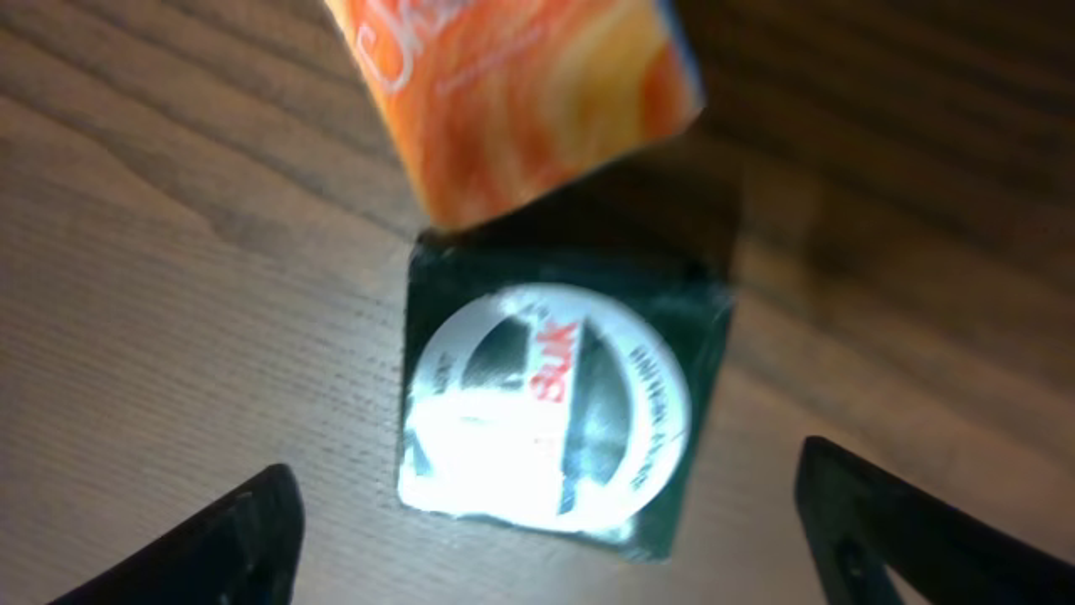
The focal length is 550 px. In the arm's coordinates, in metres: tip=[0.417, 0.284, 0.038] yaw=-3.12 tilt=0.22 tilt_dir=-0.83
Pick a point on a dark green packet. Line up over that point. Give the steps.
Dark green packet: pixel (565, 350)
Spot straight below the gripper: (546, 443)
Error right in the image ≈ 0.003 m
Error up in the image ≈ 0.021 m
Image right, in the arm's axes = (cos(yaw), sin(yaw)) = (cos(-3.12), sin(-3.12)) = (-1.000, -0.022)
Image up, in the arm's axes = (-sin(yaw), cos(yaw)) = (0.022, -1.000)
Move = error right × image right + error up × image up = 0.003 × (-1.000, -0.022) + 0.021 × (0.022, -1.000) = (-0.003, -0.021) m
Target = tip + move = (0.417, 0.284) + (-0.003, -0.021) = (0.414, 0.263) m
Length of the move = √((-0.003)² + (-0.021)²) = 0.021 m
Lined up to begin with (within 0.02 m)? 0.021 ≥ 0.02, so no
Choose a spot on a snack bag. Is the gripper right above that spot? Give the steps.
Snack bag: pixel (528, 86)
Spot straight below the gripper: (546, 443)
Error right in the image ≈ -0.002 m
Error up in the image ≈ 0.068 m
Image right, in the arm's axes = (cos(yaw), sin(yaw)) = (cos(-3.12), sin(-3.12)) = (-1.000, -0.022)
Image up, in the arm's axes = (-sin(yaw), cos(yaw)) = (0.022, -1.000)
Move = error right × image right + error up × image up = -0.002 × (-1.000, -0.022) + 0.068 × (0.022, -1.000) = (0.003, -0.068) m
Target = tip + move = (0.417, 0.284) + (0.003, -0.068) = (0.420, 0.216) m
Length of the move = √(0.003² + (-0.068)²) = 0.068 m
Lined up (within 0.02 m)? 0.068 ≥ 0.02, so no
